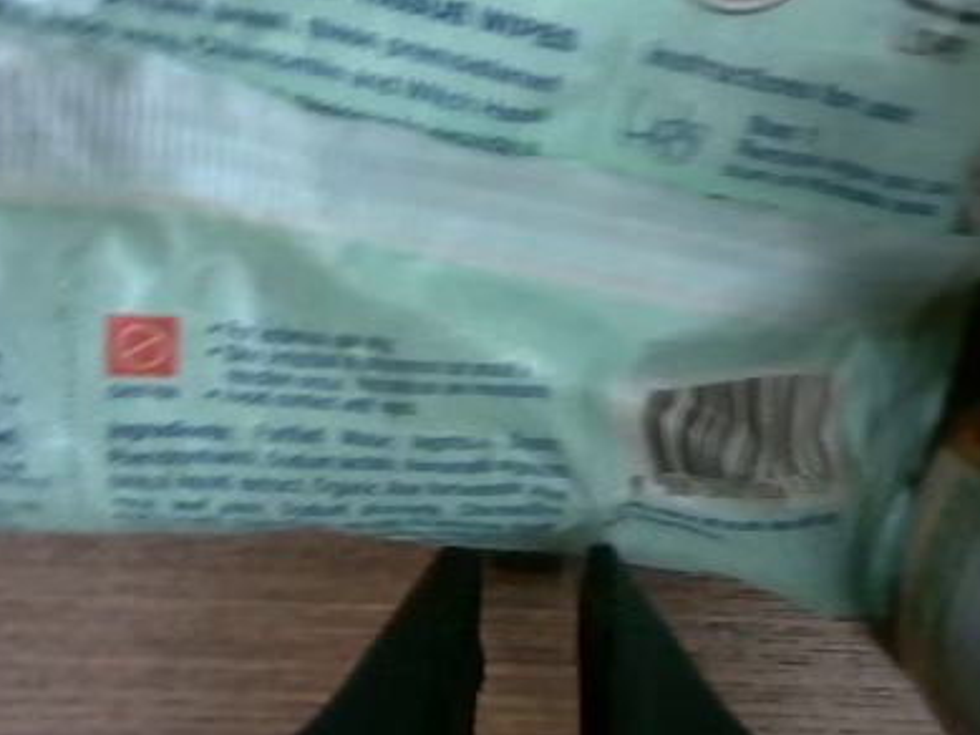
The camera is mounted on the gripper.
Horizontal direction for moving the small black-and-white barcode to the mint packet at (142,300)? (left/right)
=> left
Would the small black-and-white barcode be too wide for fingers opened to 2.3 cm?
=> no
Taking the mint packet as the starting point, is the small black-and-white barcode up or down in the frame?
=> down
